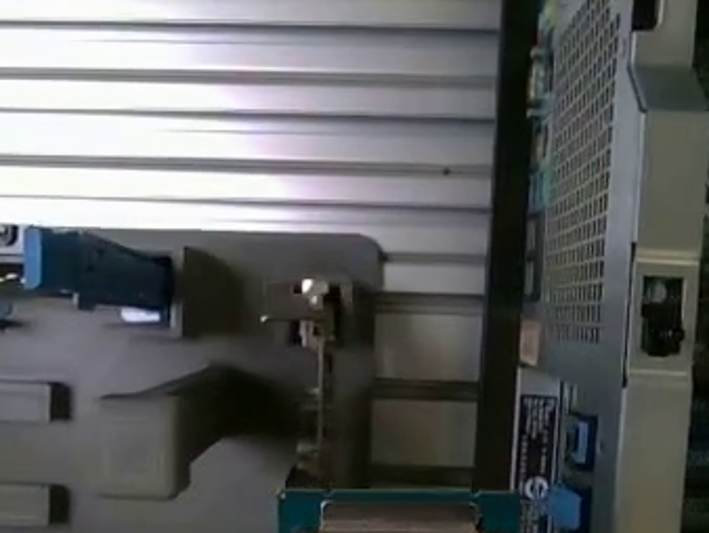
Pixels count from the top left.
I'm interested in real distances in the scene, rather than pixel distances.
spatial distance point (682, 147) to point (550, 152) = 11.4 cm
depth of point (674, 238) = 20.3 cm
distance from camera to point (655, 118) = 20.3 cm
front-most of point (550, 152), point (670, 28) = point (670, 28)
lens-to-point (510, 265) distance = 35.4 cm
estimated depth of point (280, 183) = 37.8 cm
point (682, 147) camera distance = 20.3 cm
